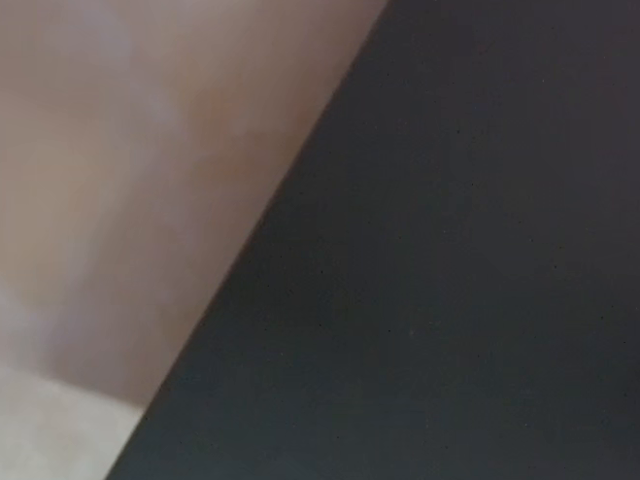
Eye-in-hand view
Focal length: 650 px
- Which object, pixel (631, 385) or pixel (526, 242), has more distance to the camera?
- pixel (631, 385)
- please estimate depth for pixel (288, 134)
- ~12.9 centimetres
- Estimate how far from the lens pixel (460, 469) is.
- ~14.4 centimetres
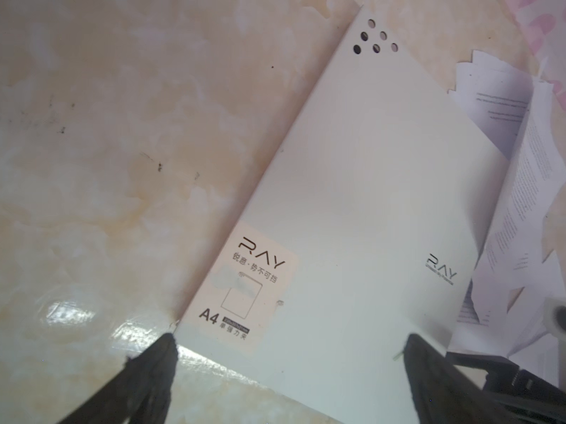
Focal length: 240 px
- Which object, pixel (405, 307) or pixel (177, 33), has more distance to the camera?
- pixel (405, 307)
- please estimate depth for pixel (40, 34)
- ~15.1 centimetres
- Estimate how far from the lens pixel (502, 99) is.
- ~32.7 centimetres
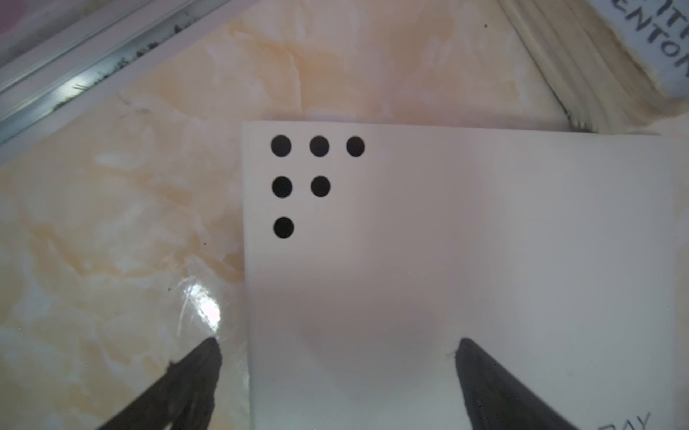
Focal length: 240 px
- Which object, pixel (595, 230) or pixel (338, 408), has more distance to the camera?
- pixel (595, 230)
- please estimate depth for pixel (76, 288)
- ~10.3 centimetres
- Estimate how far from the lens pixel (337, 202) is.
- ~10.0 centimetres
